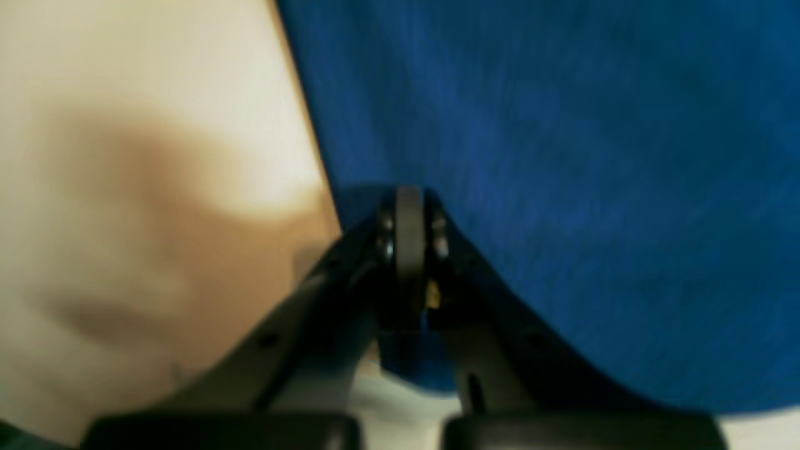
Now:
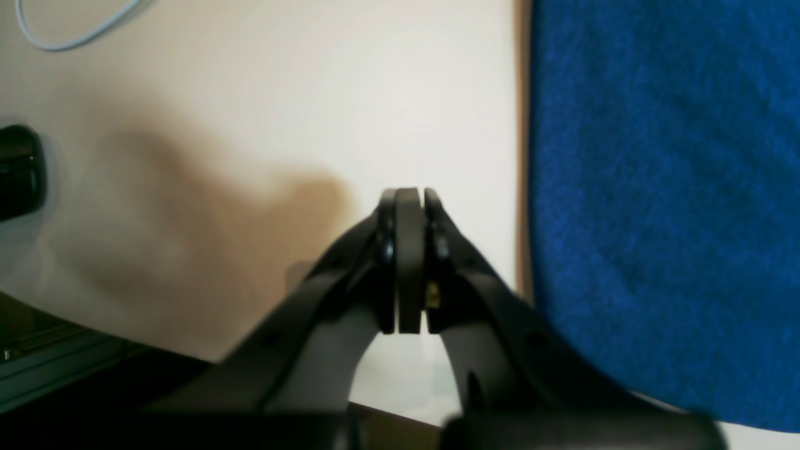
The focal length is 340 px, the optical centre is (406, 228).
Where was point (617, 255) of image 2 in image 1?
hidden
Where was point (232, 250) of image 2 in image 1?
[63, 329]
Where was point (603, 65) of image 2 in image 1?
[371, 27]
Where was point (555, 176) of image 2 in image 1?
[354, 174]
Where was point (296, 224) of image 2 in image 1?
[115, 286]
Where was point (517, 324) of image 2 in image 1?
on the gripper
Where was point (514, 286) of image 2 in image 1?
hidden
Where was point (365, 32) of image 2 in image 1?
[113, 48]
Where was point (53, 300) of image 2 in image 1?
out of view
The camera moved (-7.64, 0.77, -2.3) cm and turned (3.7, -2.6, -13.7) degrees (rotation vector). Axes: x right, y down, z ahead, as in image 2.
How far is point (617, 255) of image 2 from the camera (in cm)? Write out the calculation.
Match in image 1: hidden, so can't triangulate
Depth ≈ 14.9 cm
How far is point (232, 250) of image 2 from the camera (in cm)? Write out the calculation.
Match in image 1: (63, 329)
Lens distortion: small
Corrected for the turn = (63, 329) rotated by (-3.7, 2.6, 13.7) degrees = (73, 268)
Shift in x = 73 - 232 = -159 px
Pixels from centre = 73 - 406 = -333 px
Depth = (focal length * move right - pixels from centre * move ahead) / shift = (340 * (-7.64) - (-333) * (-2.3)) / (-159) = (-2597.6 - 765.9) / (-159) = -3363.5 / (-159) = 21.2 cm
